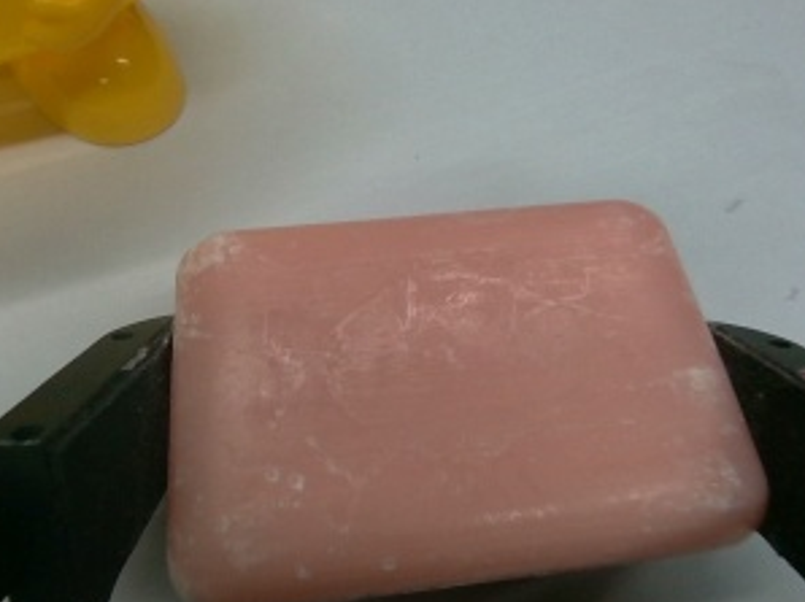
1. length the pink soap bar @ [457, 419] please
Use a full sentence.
Tip to tip, the pink soap bar @ [457, 419] measures about 69 mm.
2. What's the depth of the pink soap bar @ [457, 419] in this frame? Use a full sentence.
The depth of the pink soap bar @ [457, 419] is 70 mm.
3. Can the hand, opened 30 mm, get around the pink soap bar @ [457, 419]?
nope
